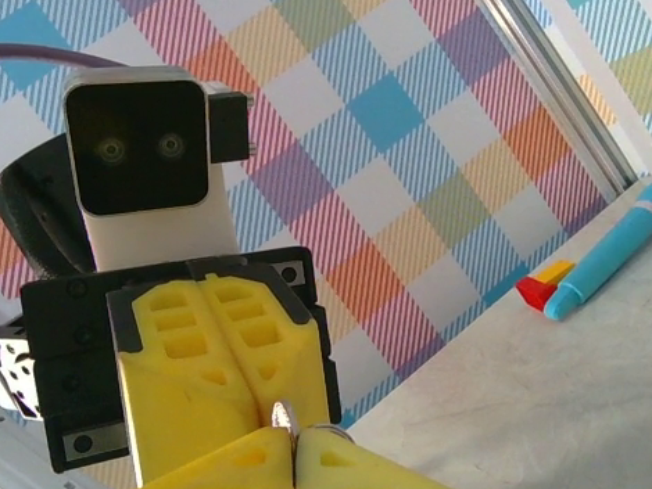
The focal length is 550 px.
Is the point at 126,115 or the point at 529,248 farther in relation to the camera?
the point at 529,248

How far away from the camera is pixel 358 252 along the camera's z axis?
30.86 inches

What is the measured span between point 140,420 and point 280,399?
0.109 ft

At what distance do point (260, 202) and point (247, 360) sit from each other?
2.081 ft

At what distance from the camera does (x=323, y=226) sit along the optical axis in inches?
30.39

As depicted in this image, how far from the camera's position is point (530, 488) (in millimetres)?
426

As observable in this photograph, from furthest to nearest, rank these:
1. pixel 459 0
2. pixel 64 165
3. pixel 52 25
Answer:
pixel 459 0 > pixel 52 25 > pixel 64 165

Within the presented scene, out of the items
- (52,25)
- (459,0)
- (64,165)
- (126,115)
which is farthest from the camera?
(459,0)

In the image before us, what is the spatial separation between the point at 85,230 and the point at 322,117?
0.58m

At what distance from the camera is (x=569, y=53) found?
822mm

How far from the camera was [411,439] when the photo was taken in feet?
1.91

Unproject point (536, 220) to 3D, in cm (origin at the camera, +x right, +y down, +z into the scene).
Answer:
(32.0, -3.6, 85.8)

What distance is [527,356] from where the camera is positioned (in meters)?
0.59

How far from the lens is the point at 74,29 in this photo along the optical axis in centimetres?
69.4

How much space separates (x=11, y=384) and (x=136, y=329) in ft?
0.68

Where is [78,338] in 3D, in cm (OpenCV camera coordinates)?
(-7.8, 3.0, 16.6)

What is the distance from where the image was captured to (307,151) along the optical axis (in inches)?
30.27

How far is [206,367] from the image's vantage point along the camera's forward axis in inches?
4.75

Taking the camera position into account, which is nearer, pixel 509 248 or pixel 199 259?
pixel 199 259

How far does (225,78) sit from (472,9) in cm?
39.0

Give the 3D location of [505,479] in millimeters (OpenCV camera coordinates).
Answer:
(145, 192, 449)

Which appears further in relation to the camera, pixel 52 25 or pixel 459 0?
pixel 459 0

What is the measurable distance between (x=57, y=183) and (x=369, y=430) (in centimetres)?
52.8
